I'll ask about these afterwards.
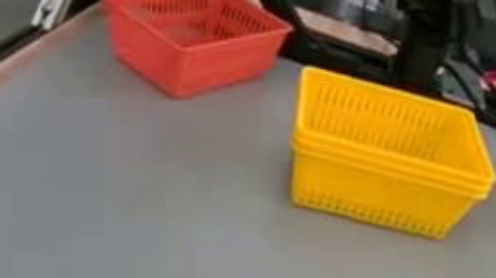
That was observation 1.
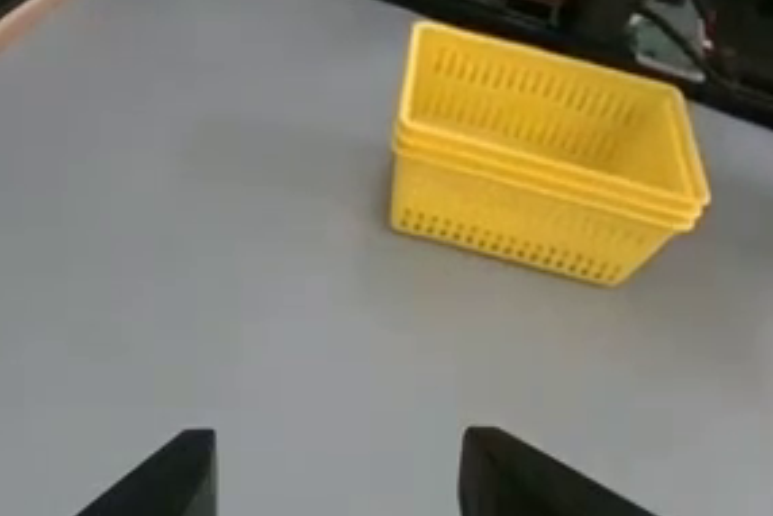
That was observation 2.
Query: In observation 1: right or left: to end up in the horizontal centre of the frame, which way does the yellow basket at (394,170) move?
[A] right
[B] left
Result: B
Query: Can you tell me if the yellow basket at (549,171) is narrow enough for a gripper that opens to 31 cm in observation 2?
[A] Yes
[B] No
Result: A
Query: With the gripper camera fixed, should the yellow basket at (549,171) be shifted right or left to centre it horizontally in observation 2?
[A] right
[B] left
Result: B
